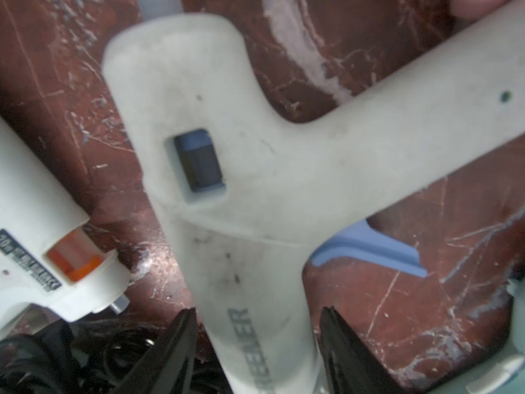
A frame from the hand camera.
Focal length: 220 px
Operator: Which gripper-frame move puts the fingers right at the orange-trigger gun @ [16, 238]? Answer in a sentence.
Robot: The end effector reaches the orange-trigger gun @ [16, 238] with its fingertips after moving 9.4 cm to the left, 3.5 cm up and 0.6 cm forward.
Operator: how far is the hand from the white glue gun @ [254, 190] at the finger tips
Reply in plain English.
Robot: Straight-line range from the fingertips to the white glue gun @ [254, 190]: 6.3 cm.
